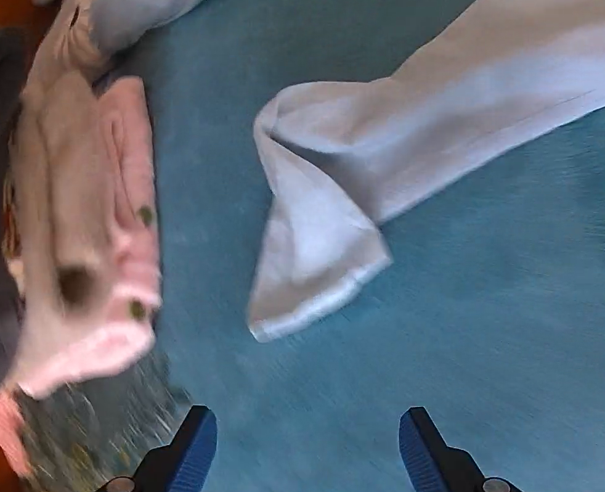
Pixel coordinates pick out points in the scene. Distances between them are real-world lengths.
- Now find how far the spot at pixel column 119, row 61 is from the spot at pixel column 177, row 399.
- 28.3 centimeters
- How far is the spot at pixel column 177, row 399 from me, looking through this camera?
- 18.3 centimeters
- Say whether the spot at pixel column 544, row 389 is located less than 20 centimeters from the camera that shot this. Yes or no?
- yes
- Find the distance between the spot at pixel column 174, row 407 and the spot at pixel column 228, row 0.
- 27.4 centimeters
- Ranking the spot at pixel column 228, row 0 and the spot at pixel column 421, row 468 by distance from the camera, which comes out farther?
- the spot at pixel column 228, row 0
- depth of the spot at pixel column 174, row 407
- 18.3 centimeters
- Give me the depth of the spot at pixel column 183, row 142.
- 21.6 centimeters
- depth from camera for the spot at pixel column 119, row 61
- 28.0 centimeters
